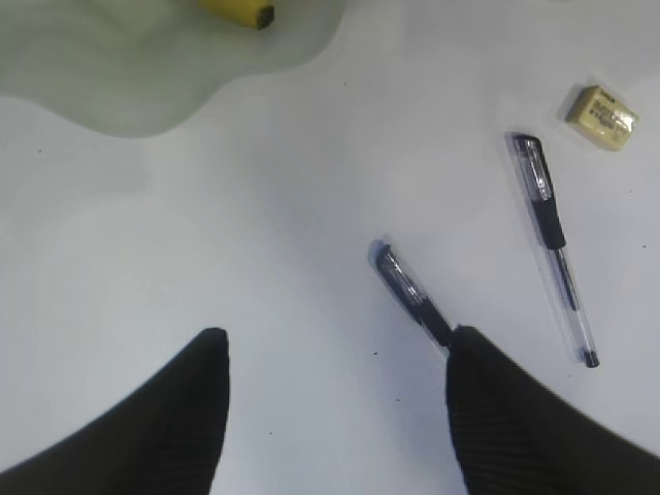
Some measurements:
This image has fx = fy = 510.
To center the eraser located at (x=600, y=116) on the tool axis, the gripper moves 14 cm to the right and 3 cm up.
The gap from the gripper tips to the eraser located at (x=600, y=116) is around 23 cm.
